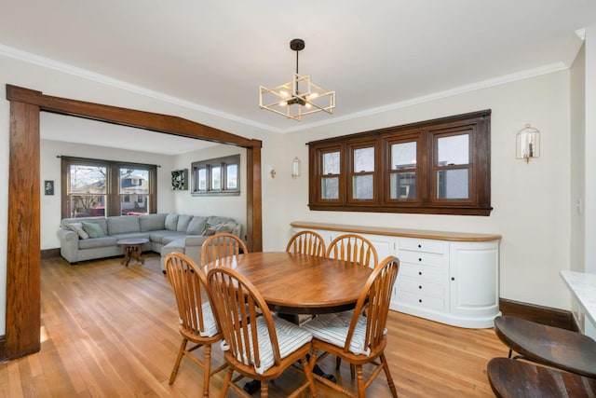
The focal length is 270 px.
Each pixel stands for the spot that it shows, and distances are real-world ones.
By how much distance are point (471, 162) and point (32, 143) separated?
4332 millimetres

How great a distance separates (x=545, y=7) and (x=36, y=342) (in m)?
4.69

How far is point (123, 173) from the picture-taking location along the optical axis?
7.02m

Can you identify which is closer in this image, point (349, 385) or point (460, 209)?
point (349, 385)

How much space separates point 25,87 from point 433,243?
412cm

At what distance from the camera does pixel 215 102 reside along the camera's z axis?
3.58 metres

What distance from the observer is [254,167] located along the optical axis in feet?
14.4

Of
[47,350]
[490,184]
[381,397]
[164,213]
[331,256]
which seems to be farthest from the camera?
[164,213]

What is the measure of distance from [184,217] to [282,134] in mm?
3514

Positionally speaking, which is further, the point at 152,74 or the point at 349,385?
the point at 152,74

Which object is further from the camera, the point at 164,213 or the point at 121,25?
the point at 164,213

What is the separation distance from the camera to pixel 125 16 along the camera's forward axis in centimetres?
190

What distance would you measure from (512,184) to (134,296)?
472cm

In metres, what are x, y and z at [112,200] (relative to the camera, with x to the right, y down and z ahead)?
(-4.66, 0.05, 6.80)

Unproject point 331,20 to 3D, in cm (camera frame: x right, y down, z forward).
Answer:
(24, -127, 193)

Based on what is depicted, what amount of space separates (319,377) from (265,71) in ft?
8.58

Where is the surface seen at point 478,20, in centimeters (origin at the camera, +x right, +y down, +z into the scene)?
(130, -129, 196)

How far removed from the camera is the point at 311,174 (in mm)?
4531

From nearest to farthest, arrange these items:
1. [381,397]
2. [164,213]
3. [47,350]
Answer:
[381,397]
[47,350]
[164,213]

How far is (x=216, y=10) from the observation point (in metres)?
1.84

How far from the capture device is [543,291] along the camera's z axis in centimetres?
271

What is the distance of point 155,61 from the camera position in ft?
8.28

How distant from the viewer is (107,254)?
5730 millimetres
